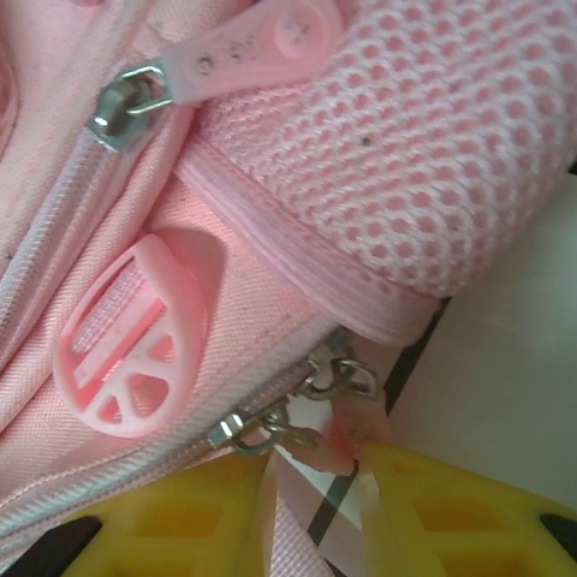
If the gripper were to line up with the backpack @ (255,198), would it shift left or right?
Left
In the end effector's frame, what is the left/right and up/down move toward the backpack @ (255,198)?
Left: 1.0 cm / up: 5.2 cm
